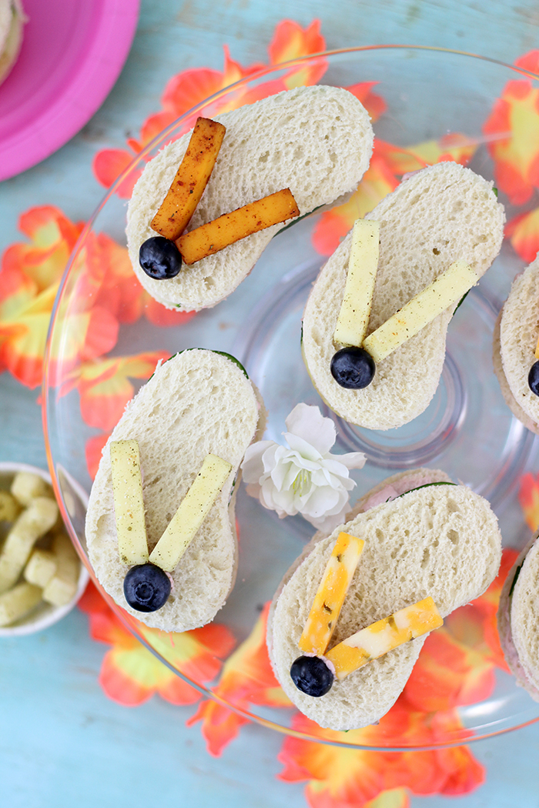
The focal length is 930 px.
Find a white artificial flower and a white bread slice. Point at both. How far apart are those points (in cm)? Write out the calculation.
White artificial flower: at (303, 471), depth ≈ 31.9 cm
White bread slice: at (170, 468), depth ≈ 32.4 cm
Offset across the image ≈ 4.6 cm
Depth offset = 32.4 − 31.9 = 0.5 cm
Straight-line distance = √(offset across the image² + depth offset²) = √(4.6² + 0.5²) = 4.6 cm
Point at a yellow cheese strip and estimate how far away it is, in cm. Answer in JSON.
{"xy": [330, 594], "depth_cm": 30.2}
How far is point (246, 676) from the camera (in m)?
0.327
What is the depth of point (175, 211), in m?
0.308
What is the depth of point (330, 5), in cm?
37.1
